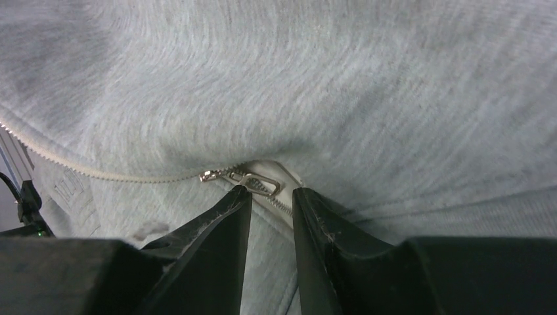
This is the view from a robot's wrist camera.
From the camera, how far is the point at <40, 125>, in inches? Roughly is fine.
Looks like 6 in.
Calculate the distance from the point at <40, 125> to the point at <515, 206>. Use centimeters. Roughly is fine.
roughly 22 cm
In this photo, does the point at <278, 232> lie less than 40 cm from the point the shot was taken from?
Yes.
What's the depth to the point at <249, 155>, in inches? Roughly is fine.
Estimated at 5 in.
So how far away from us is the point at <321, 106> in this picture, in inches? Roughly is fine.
It's about 4 in away.
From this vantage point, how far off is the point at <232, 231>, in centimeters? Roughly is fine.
The camera is 10 cm from the point at <232, 231>.
